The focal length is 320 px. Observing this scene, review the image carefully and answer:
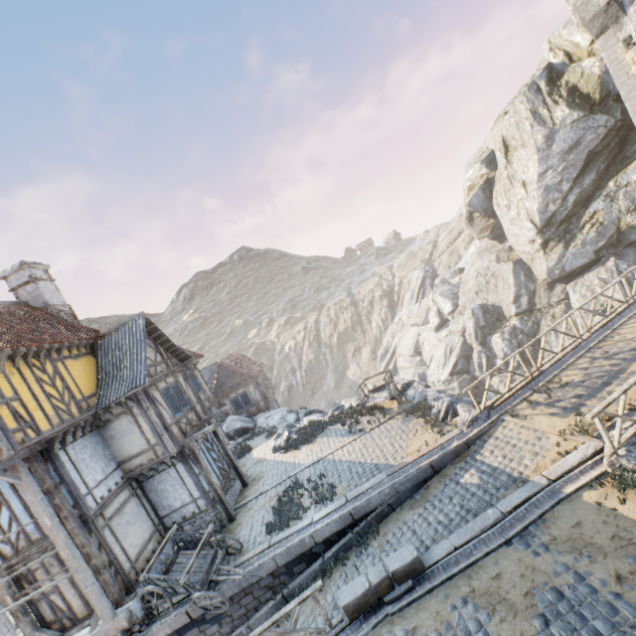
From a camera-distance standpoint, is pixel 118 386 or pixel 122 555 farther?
pixel 118 386

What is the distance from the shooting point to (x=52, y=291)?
15555 millimetres

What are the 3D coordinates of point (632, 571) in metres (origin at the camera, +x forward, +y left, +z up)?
(5.47, -5.41, -4.37)

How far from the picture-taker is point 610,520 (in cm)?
639

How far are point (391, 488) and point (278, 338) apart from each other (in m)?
63.9

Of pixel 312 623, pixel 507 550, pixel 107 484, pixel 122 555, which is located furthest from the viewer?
pixel 107 484

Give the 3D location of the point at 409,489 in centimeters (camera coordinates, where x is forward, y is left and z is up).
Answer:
(1077, -311, -580)

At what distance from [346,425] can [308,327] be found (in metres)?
54.2

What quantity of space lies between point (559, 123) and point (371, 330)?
3968 centimetres

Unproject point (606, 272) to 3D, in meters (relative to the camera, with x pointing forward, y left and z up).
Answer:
(22.39, -20.33, 3.18)

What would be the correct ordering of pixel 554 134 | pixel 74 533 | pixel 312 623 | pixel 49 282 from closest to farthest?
1. pixel 312 623
2. pixel 74 533
3. pixel 49 282
4. pixel 554 134

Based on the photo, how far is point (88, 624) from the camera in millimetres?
10234

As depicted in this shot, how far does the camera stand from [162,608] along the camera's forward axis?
33.5 ft

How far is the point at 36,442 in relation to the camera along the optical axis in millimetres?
9570

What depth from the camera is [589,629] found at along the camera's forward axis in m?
5.08

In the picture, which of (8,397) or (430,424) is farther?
(430,424)

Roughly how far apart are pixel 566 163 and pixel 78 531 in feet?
107

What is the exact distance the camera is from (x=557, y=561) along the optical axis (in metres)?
6.18

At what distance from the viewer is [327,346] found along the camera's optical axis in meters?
60.4

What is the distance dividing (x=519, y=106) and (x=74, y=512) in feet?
114

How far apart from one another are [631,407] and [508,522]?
461cm

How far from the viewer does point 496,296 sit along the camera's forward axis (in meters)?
31.6

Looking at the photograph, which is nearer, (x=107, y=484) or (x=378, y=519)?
(x=378, y=519)
